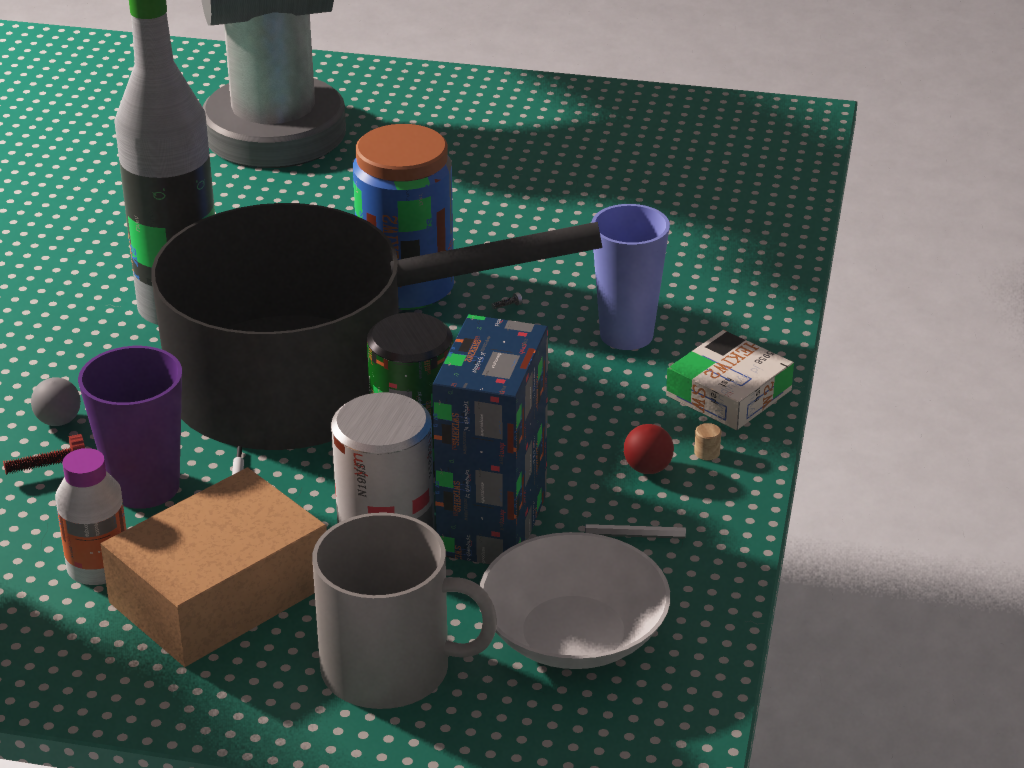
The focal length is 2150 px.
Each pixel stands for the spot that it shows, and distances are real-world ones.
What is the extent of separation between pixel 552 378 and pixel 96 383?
38.9cm

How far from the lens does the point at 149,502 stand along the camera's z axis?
5.477ft

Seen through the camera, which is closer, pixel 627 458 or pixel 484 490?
pixel 484 490

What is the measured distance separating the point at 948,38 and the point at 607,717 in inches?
113.88

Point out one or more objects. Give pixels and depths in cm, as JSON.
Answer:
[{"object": "bottle", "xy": [159, 149], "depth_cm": 177.7}, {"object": "cup", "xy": [629, 273], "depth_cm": 179.6}]

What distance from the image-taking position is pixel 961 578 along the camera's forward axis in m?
2.828

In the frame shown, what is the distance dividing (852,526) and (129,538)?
1555 millimetres

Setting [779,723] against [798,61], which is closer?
[779,723]

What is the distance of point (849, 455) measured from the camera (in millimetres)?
3047

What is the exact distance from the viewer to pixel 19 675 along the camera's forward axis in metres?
1.519

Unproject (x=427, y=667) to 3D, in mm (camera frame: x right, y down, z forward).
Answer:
(-59, 196, 1487)

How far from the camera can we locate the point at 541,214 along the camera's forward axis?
2035mm

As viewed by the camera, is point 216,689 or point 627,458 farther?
point 627,458

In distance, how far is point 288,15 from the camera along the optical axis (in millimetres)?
2050

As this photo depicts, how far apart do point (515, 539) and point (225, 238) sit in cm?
41.4

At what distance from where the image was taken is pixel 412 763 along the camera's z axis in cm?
144.8

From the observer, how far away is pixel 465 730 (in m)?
1.474

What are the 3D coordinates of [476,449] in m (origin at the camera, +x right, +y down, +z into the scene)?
(-0.026, 0.047, 1.556)
